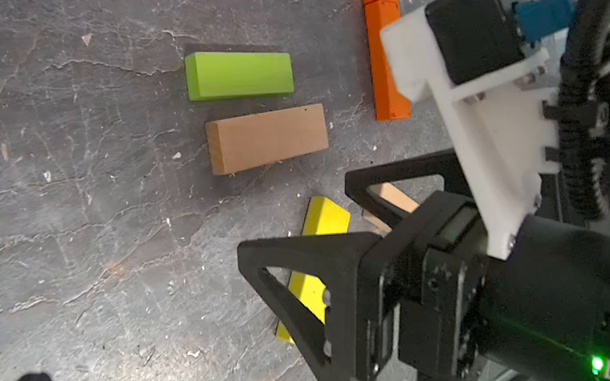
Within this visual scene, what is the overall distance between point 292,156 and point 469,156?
0.444ft

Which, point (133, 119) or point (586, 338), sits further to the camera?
point (133, 119)

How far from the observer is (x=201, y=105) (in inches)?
10.60

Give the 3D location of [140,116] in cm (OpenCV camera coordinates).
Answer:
(-8.8, -3.8, 24.1)

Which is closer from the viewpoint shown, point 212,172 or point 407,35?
point 407,35

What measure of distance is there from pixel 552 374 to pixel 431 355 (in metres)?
0.040

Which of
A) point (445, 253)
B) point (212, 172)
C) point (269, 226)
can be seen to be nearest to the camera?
point (445, 253)

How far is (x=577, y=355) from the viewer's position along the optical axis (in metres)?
0.179

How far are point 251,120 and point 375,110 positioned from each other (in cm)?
14.3

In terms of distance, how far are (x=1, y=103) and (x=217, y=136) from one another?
112 millimetres

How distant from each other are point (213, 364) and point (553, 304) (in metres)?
0.175

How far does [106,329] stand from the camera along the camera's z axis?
0.230m

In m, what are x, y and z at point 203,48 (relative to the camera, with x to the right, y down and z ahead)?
(-0.061, -0.080, 0.270)

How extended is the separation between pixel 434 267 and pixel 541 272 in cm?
3.9

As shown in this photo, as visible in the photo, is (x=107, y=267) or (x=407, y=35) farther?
(x=107, y=267)

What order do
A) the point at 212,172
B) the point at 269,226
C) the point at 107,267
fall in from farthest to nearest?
the point at 269,226
the point at 212,172
the point at 107,267

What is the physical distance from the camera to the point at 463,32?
17.5cm

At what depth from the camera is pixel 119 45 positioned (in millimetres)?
232

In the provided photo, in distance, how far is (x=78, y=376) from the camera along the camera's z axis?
0.220m

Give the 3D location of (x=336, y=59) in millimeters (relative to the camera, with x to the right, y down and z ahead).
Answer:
(22, -95, 358)

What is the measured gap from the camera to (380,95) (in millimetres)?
384

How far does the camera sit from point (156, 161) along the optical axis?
24.9 cm

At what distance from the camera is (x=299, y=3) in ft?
1.079
